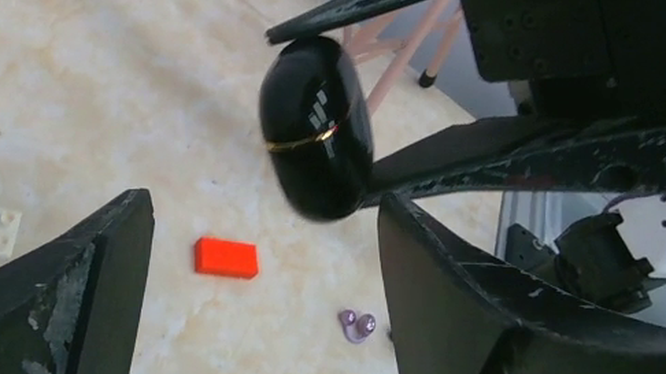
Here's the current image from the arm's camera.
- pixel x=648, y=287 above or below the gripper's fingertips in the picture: Below.
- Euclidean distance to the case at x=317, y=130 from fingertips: 25 millimetres.
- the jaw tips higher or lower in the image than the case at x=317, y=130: Lower.
